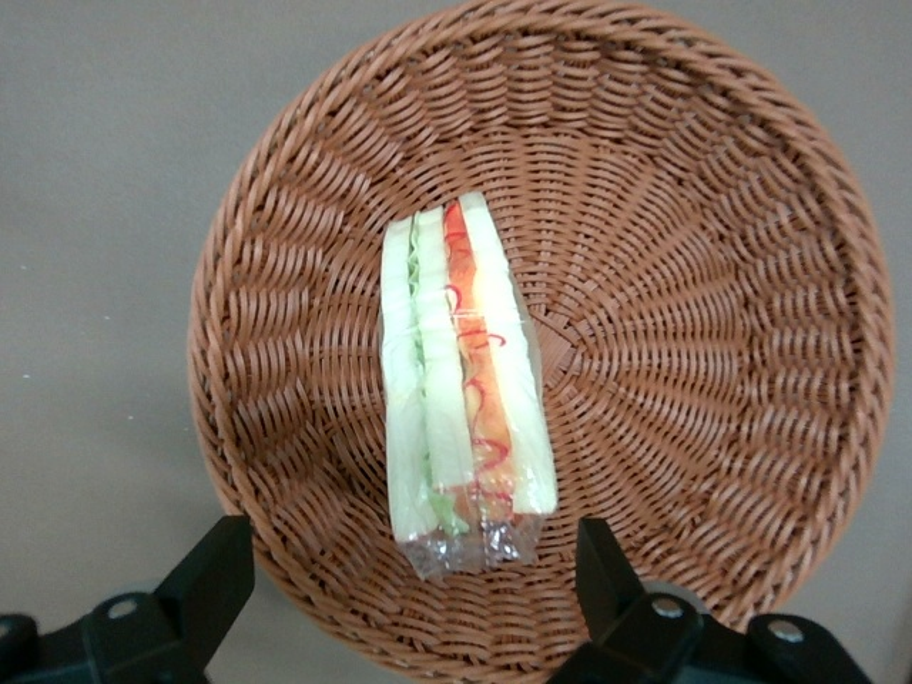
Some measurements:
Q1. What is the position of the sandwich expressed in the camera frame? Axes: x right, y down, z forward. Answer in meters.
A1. (0.000, 0.011, 0.178)

